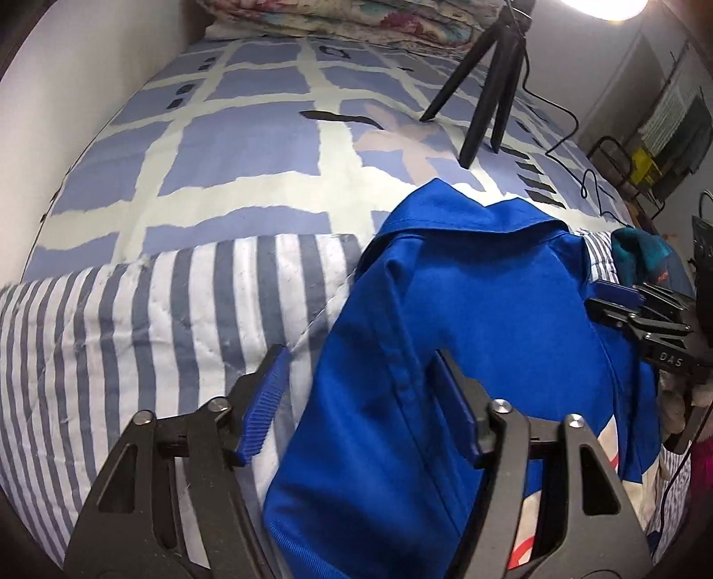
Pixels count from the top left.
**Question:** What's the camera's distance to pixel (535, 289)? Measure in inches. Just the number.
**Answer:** 5.9

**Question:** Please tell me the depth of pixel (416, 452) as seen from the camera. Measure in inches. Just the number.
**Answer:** 3.7

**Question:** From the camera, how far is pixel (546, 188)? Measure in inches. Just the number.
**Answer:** 10.8

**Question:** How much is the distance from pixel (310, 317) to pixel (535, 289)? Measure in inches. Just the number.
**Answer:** 5.4

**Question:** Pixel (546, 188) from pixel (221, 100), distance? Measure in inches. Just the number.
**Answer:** 15.4

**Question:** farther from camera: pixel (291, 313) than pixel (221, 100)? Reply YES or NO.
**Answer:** NO.

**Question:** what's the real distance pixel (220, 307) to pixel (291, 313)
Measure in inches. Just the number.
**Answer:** 1.3

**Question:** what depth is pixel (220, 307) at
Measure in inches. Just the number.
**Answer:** 4.5

